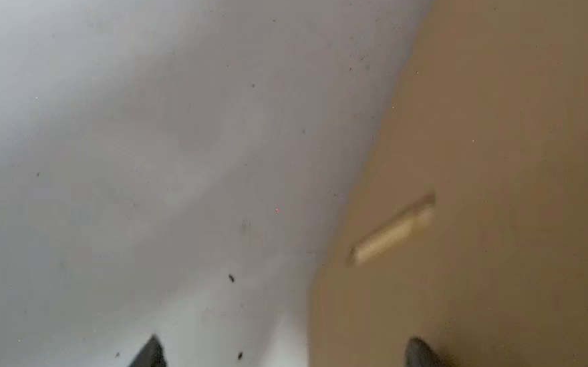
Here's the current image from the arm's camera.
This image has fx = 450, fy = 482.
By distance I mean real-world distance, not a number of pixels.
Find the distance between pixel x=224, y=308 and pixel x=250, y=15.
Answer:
0.155 m
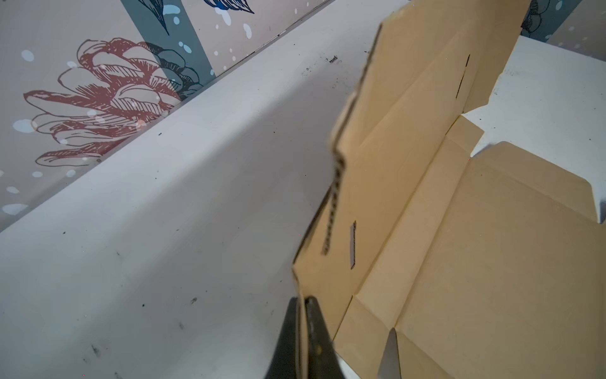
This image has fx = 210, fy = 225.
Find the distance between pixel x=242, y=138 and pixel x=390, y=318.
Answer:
0.302 m
